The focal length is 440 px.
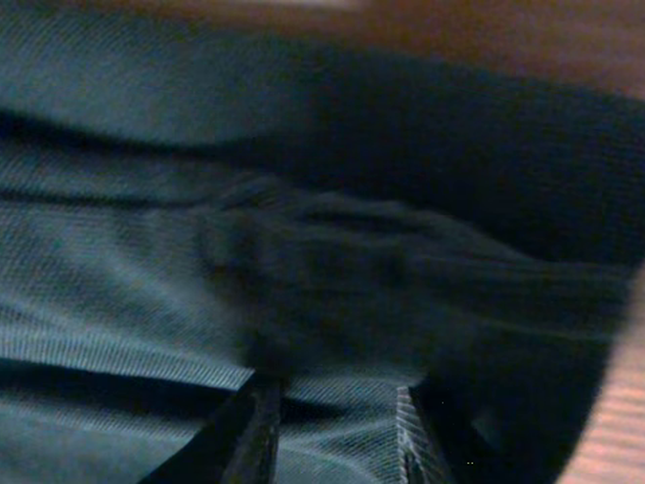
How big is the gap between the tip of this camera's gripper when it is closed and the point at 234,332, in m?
0.028

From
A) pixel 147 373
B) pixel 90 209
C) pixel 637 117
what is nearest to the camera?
pixel 637 117

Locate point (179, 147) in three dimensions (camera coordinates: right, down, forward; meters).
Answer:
(-0.027, -0.018, 0.084)

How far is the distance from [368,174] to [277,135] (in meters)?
0.018

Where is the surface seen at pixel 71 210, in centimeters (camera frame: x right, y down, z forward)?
(-5.2, -0.7, 9.2)

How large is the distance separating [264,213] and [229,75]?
2.5cm

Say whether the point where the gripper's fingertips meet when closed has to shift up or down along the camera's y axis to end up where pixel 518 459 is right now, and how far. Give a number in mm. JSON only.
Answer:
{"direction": "down", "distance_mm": 18}

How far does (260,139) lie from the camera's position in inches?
3.16

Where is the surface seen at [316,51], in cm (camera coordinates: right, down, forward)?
(-0.1, -3.2, 7.3)

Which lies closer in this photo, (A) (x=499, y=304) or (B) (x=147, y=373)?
(A) (x=499, y=304)

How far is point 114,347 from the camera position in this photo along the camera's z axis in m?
0.110

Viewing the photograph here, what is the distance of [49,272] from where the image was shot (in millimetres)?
100

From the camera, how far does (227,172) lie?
0.084 metres

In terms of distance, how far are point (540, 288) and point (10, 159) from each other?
10.9 cm

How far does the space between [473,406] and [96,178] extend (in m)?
0.096

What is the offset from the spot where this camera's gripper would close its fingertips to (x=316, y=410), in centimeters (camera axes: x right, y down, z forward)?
(-0.5, 0.6, 1.1)

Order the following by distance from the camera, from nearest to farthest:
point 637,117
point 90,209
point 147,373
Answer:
point 637,117
point 90,209
point 147,373

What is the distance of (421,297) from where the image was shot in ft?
0.288

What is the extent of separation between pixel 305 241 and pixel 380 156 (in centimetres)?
2.1

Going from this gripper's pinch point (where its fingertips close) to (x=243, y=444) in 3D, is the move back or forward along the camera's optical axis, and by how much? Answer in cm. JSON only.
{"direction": "back", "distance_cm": 2.4}

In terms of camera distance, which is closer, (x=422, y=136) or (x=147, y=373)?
(x=422, y=136)

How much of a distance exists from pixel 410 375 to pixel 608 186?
0.184 feet

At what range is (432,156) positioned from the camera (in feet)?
0.255

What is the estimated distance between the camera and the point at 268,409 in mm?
85

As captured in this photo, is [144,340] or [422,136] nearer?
[422,136]

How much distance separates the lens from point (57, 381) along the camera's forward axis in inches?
4.95

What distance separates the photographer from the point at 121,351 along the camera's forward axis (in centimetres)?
11.0
